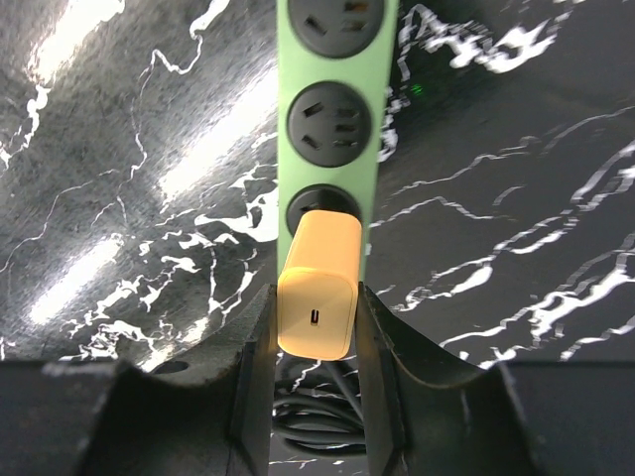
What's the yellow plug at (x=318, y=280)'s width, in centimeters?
Maybe 2.6 cm.
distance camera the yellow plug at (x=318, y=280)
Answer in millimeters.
That's 126 mm.
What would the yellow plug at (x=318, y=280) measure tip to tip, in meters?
It's about 0.058 m long.
